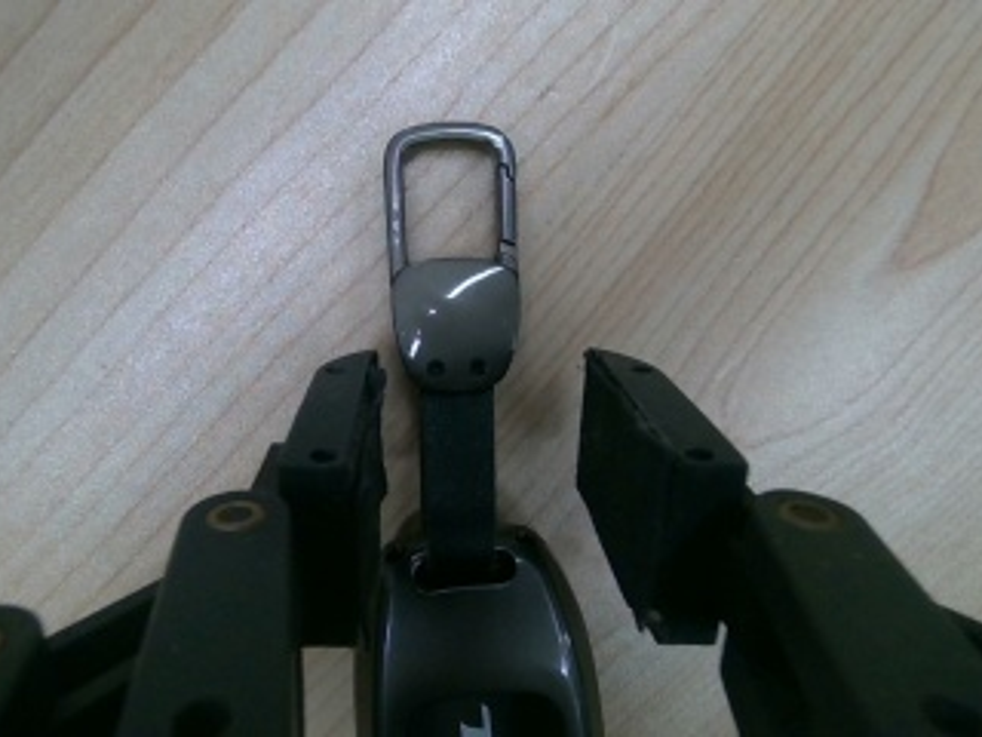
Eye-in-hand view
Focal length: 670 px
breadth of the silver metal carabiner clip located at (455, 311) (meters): 0.020
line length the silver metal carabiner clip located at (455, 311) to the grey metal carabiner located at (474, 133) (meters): 0.035
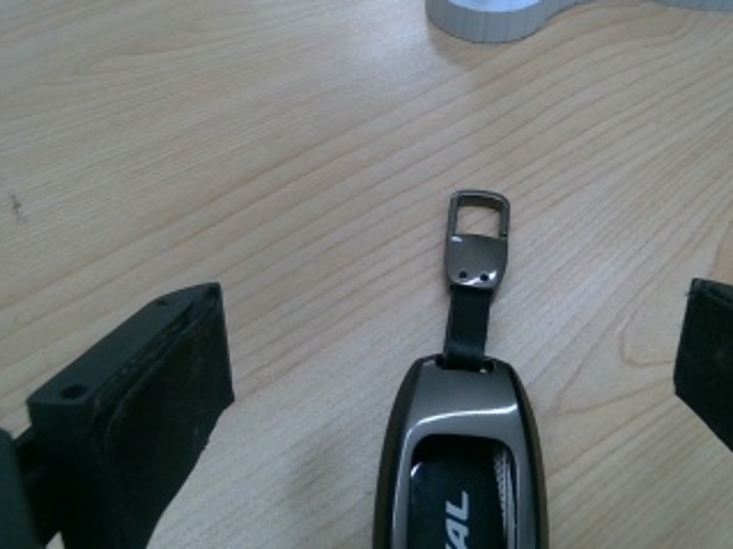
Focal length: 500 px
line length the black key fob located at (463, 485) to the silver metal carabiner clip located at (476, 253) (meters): 0.071
